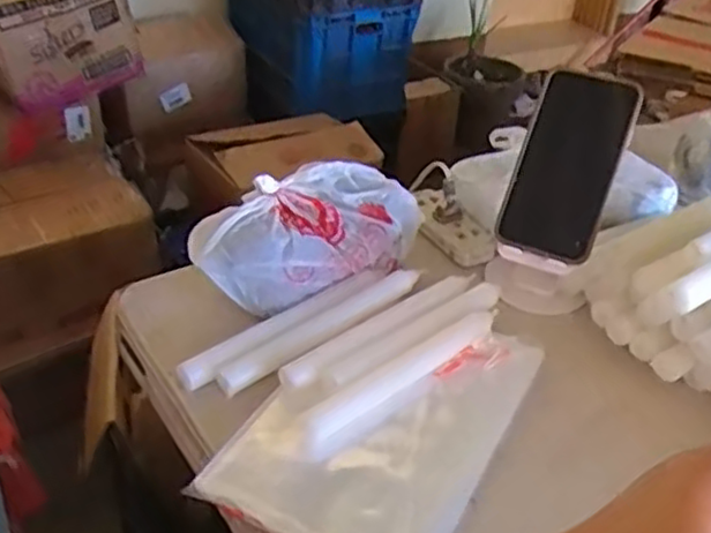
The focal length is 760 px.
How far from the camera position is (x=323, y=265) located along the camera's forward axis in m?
0.626

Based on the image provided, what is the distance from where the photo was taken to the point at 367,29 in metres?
2.138

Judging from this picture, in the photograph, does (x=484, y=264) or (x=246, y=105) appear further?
(x=246, y=105)

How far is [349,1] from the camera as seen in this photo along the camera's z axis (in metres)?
2.038

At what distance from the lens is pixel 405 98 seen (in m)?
2.311

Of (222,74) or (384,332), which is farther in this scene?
(222,74)

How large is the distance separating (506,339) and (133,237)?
909 millimetres

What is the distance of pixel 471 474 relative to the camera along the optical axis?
1.660 ft

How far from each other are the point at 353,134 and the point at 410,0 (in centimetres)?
61.7

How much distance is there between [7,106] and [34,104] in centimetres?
5.6

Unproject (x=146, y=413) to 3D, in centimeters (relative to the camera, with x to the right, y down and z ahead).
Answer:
(-22.9, 16.1, 83.2)

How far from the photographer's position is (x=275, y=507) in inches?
18.81

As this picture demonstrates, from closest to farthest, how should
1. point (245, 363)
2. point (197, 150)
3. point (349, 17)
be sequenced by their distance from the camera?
point (245, 363) < point (197, 150) < point (349, 17)

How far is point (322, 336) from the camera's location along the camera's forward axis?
58.9cm

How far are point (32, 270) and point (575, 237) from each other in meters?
1.010

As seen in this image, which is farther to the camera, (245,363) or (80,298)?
(80,298)

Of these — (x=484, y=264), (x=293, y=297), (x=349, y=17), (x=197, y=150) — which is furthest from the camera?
(x=349, y=17)

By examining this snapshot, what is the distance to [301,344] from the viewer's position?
0.582 m

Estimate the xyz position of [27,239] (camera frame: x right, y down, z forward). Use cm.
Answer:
(-60.5, -5.0, 140.3)

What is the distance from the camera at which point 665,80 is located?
158.9cm

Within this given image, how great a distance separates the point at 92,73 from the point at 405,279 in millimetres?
1216

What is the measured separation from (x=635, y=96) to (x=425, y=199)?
0.766 ft

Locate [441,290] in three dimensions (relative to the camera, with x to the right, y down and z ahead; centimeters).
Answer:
(7.3, 2.0, 64.8)
